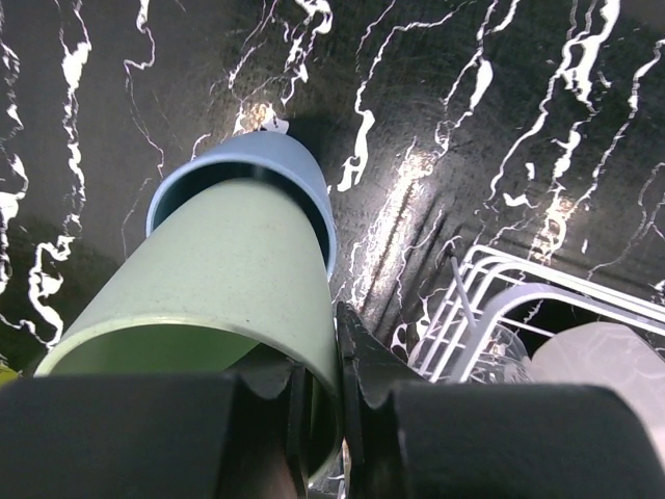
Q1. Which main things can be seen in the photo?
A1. Green cup, blue cup, white rack, black gripper

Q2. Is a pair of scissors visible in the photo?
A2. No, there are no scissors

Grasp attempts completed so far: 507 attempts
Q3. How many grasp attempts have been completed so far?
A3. So far, 507 attempts have been completed.

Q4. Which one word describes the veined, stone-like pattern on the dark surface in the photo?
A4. Marbled

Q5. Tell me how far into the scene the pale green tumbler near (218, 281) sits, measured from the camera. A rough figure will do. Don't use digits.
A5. ninety-three millimetres

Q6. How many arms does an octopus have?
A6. An octopus has eight arms.

